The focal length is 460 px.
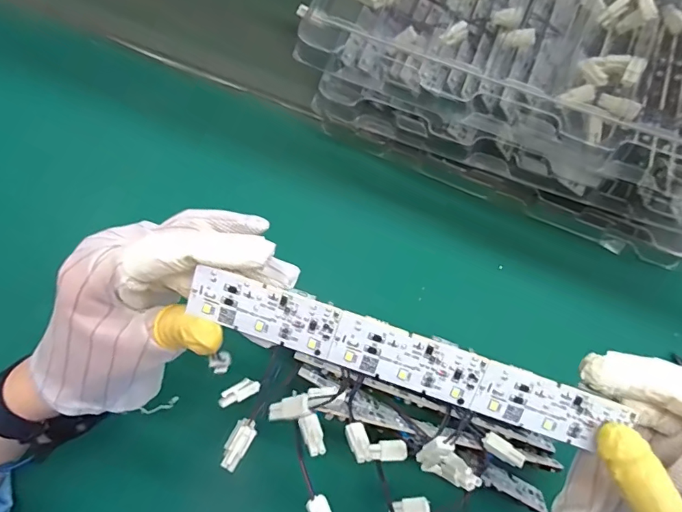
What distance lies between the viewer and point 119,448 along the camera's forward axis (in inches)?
13.33

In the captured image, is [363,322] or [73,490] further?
[73,490]

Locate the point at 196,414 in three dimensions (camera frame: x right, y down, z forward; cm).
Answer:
(-10.9, 12.0, 34.8)

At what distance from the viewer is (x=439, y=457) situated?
244 mm

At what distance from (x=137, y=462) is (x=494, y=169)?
1.140ft

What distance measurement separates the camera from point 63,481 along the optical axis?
0.33 metres

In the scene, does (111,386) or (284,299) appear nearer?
(284,299)

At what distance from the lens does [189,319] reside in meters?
0.20

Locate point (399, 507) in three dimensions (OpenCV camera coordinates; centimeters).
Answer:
(3.7, 16.0, 29.2)

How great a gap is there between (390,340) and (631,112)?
0.841ft

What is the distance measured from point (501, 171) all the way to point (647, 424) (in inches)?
8.17

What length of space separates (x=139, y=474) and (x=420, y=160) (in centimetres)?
32.3

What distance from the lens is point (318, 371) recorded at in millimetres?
333

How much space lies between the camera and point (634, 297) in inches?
14.35

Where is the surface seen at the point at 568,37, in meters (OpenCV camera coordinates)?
(0.184, -0.177, 0.373)

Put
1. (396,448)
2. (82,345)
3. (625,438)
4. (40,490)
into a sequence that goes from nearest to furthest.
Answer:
(625,438)
(82,345)
(396,448)
(40,490)

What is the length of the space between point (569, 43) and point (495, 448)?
0.32 meters

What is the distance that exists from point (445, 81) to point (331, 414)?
256 millimetres

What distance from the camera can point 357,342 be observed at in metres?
0.20

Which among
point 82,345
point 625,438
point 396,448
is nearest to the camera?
point 625,438

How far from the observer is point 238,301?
19.5 centimetres

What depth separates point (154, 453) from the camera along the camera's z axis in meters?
0.34
